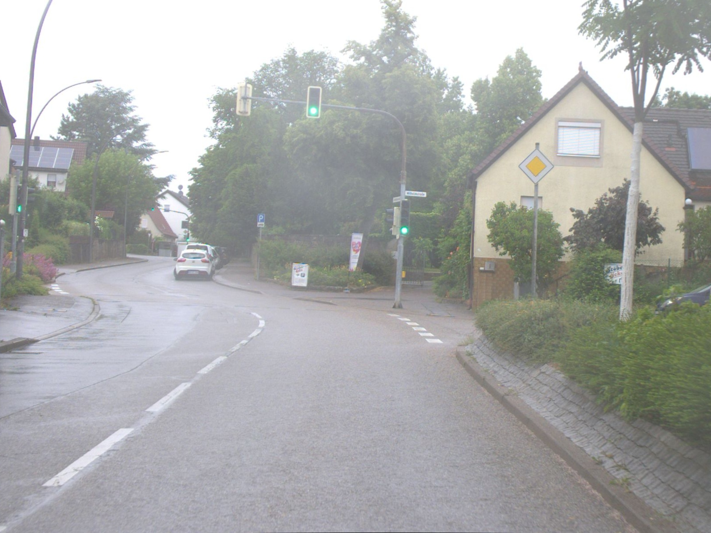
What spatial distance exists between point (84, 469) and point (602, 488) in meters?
3.46

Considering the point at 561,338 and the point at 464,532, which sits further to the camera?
the point at 561,338

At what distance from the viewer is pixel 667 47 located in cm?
1573

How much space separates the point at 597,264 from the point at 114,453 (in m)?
34.4

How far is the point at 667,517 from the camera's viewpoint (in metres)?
8.04

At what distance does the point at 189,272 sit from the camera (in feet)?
244

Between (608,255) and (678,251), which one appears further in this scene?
(678,251)

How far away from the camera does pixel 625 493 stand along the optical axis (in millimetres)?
8877

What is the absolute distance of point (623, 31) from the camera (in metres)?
15.7

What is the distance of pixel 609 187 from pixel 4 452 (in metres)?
39.9

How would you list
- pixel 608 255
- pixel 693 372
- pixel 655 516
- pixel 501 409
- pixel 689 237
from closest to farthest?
pixel 655 516, pixel 693 372, pixel 501 409, pixel 608 255, pixel 689 237

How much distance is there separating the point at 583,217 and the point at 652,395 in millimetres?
39685

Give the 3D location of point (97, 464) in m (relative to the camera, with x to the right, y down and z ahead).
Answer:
(-1.79, 1.36, 10.59)

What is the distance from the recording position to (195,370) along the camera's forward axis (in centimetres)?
1848

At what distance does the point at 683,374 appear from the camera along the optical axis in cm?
927

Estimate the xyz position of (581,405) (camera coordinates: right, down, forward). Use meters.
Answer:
(1.89, 1.16, 12.73)

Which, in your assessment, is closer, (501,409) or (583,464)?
(583,464)

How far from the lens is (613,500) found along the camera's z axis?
359 inches

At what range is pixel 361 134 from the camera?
64.0 meters

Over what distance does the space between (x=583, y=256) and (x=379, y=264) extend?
69.2 ft

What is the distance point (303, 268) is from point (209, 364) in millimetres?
47093

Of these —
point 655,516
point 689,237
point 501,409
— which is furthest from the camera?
point 689,237

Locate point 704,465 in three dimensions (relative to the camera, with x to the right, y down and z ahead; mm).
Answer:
(2021, 1145, 8801)
